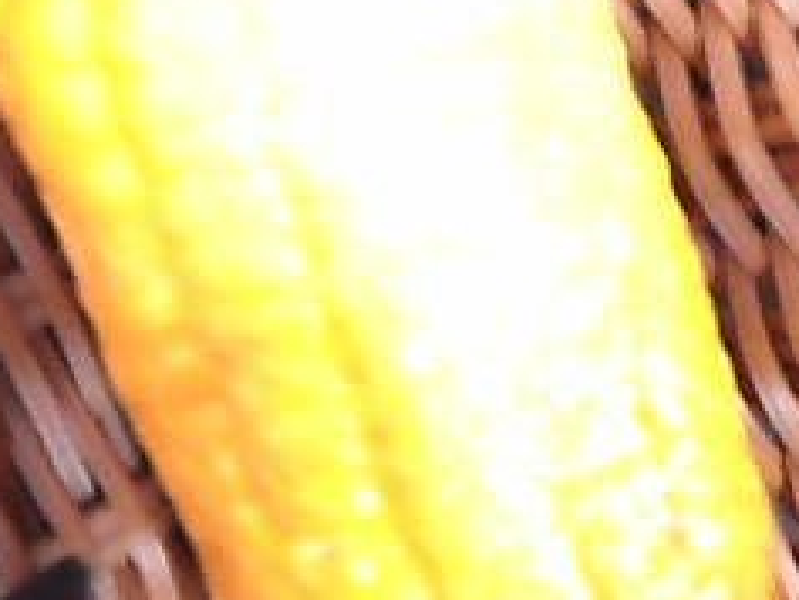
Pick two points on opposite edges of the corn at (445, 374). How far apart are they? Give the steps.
Physical size: about 4.4 cm
Edge pixels: (169, 487), (703, 270)
Size in the image = sqrt((703 - 169)^2 + (487 - 270)^2) = 576 px
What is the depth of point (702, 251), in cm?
13.8
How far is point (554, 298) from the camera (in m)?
0.11
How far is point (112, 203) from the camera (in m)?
0.11
